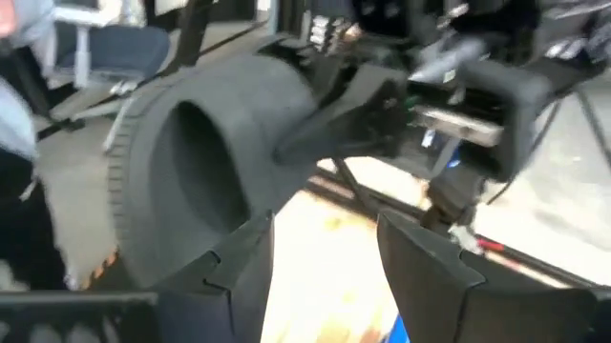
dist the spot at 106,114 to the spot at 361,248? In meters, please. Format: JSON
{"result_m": 2.166}
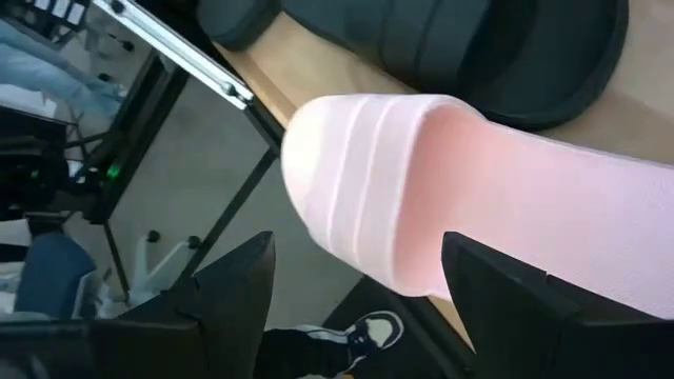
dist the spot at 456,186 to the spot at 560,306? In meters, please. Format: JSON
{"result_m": 0.103}
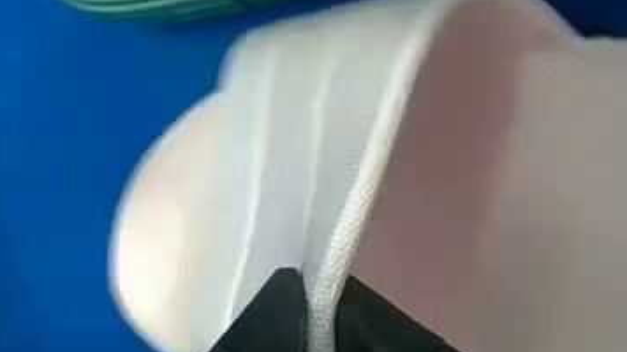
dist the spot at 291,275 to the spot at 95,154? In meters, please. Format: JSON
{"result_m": 0.166}
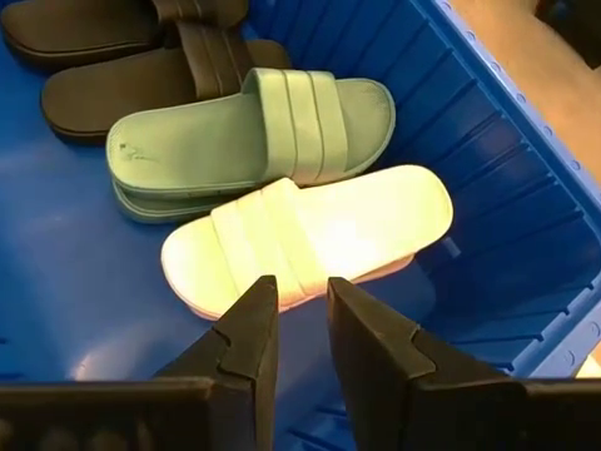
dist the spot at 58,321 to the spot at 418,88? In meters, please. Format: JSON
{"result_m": 0.385}
